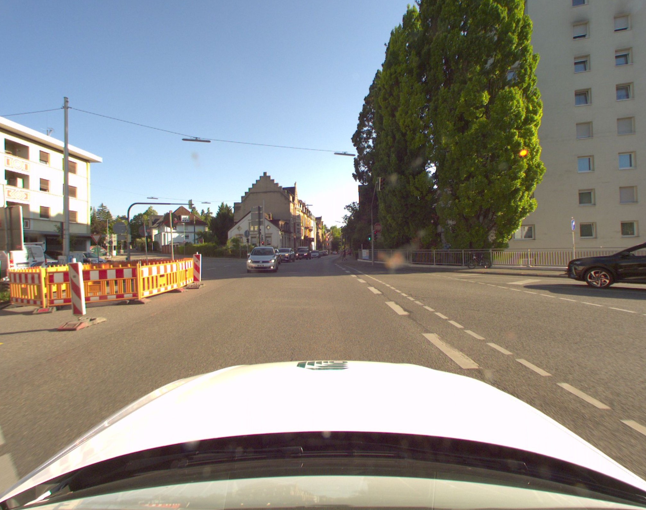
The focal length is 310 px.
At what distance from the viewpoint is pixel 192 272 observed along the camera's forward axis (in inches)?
466

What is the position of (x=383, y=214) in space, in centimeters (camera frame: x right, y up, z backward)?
(509, 344, -2619)

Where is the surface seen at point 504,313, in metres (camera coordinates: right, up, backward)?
(3.84, -1.21, -6.69)

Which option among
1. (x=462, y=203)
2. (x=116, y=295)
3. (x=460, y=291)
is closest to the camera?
(x=116, y=295)

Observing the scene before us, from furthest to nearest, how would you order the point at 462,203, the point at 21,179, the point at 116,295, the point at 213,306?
1. the point at 21,179
2. the point at 462,203
3. the point at 116,295
4. the point at 213,306

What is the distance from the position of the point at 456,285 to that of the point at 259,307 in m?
7.47

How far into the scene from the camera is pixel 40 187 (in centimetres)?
3028

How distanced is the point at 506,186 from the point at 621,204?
576 inches

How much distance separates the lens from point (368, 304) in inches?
313

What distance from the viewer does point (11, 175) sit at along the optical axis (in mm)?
28557

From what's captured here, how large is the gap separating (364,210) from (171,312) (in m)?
50.5

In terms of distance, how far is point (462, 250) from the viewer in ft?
73.1

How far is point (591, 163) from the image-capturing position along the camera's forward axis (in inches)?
1022

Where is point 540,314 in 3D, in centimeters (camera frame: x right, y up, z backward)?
(444, -119, -648)

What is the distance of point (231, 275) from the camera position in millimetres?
16656

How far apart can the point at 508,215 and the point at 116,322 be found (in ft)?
68.3

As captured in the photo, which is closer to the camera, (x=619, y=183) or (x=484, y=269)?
(x=484, y=269)

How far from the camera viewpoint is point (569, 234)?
2610cm

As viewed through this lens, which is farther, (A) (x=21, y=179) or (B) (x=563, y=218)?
(A) (x=21, y=179)

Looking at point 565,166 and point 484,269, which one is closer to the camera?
point 484,269

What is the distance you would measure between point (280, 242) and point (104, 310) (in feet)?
181

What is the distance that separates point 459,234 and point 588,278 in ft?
37.8

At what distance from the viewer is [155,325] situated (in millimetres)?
6057
